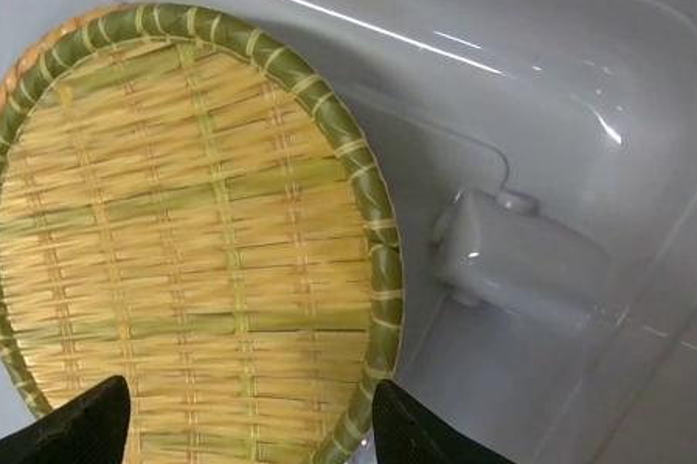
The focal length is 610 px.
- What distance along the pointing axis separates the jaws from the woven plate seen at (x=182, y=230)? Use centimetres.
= 7.4
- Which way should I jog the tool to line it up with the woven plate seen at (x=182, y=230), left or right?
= left
